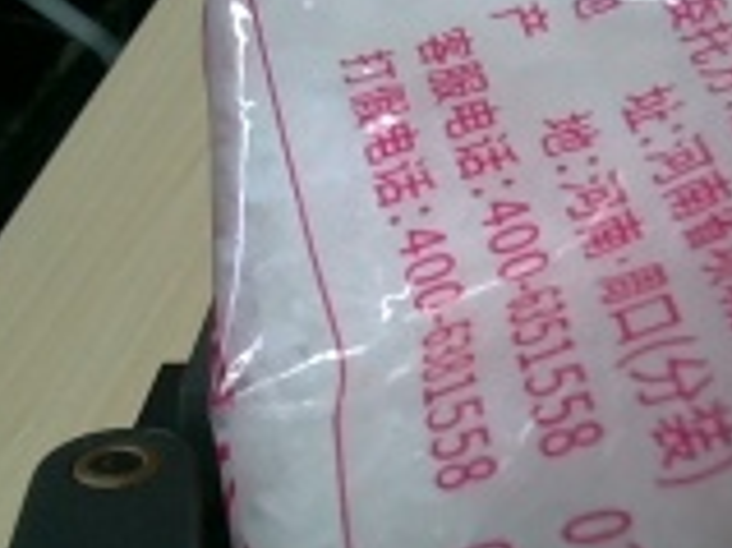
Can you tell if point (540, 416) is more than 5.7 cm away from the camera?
yes
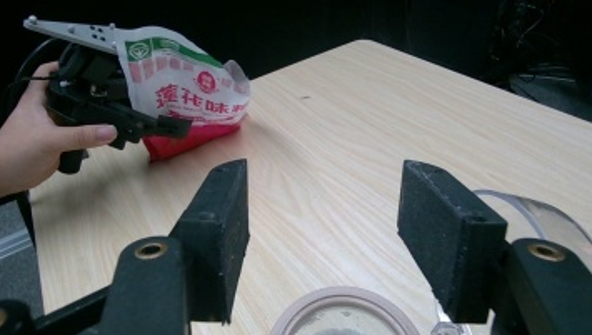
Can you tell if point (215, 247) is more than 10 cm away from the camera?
no
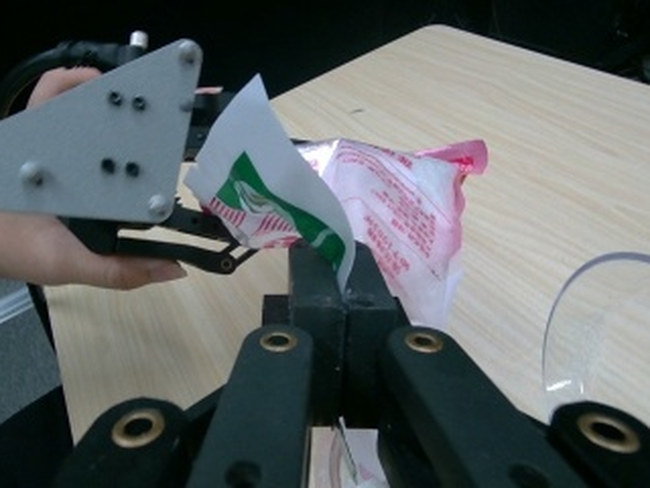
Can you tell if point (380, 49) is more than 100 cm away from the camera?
no
